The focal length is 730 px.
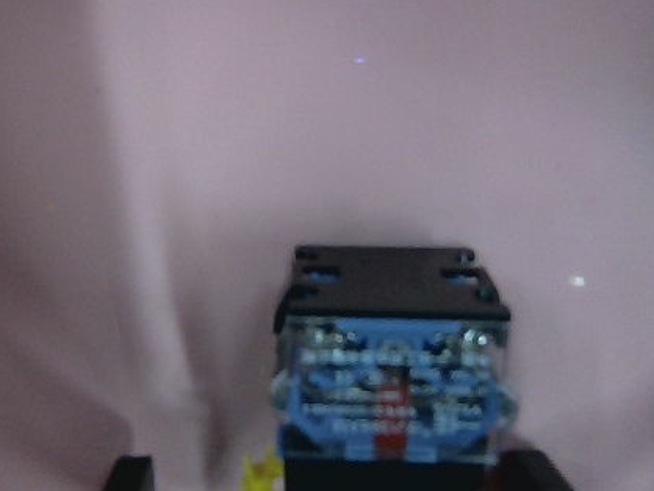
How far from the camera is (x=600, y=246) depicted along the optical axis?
130mm

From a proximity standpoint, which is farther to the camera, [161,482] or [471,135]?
[161,482]

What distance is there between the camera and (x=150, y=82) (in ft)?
0.390

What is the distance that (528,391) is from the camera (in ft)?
0.463

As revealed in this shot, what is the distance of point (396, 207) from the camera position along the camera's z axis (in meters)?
0.128

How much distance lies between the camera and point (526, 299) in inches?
5.27

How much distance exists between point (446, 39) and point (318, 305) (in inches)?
1.86

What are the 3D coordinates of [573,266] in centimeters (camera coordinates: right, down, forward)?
(4.3, 0.4, 13.1)

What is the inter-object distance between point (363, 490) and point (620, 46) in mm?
80

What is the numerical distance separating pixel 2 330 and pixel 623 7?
122mm

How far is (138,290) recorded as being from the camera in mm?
133

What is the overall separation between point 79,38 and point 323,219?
5.1 cm

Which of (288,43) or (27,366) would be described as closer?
(288,43)

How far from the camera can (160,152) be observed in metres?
0.124

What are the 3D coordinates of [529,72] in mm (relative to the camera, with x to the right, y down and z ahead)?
(32, -28, 119)

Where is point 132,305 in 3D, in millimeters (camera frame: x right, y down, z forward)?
(-37, 11, 134)

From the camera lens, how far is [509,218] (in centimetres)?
12.8

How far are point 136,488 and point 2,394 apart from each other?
3.4cm

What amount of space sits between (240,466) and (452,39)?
92 millimetres

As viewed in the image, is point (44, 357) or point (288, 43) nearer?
point (288, 43)

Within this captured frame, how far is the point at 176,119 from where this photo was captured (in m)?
0.121
